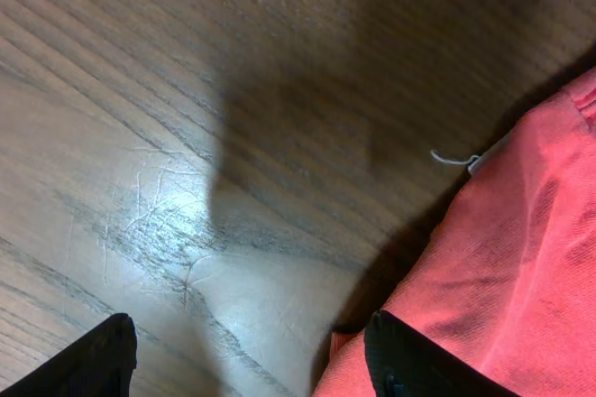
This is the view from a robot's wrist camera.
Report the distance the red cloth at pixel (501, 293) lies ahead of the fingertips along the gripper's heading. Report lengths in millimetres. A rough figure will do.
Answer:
36
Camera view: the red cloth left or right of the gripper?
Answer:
right
